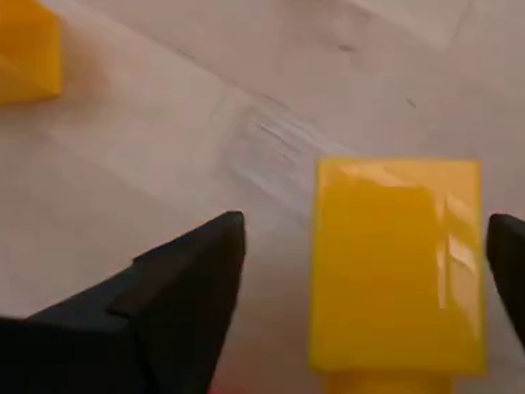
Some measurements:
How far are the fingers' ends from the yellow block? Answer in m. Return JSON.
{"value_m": 0.025}
